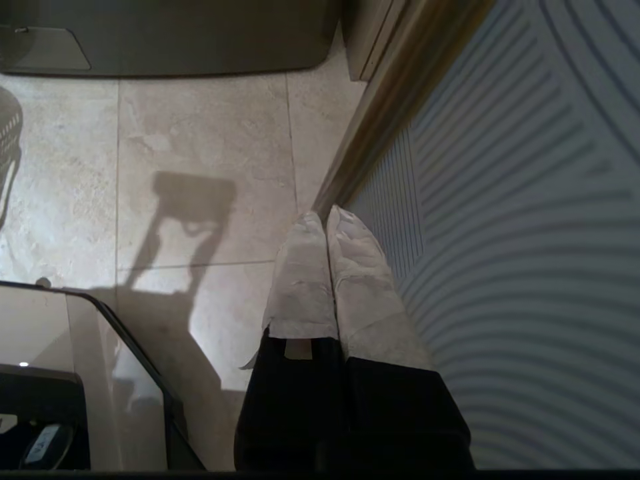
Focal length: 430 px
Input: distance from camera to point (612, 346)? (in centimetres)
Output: 19.5 cm
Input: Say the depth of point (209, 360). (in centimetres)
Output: 74.5 cm
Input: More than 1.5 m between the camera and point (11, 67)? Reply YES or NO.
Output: NO
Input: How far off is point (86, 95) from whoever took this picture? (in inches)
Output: 32.2 in
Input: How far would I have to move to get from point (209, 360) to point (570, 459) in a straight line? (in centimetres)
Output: 62.3 cm
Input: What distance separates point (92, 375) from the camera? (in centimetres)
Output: 46.9 cm
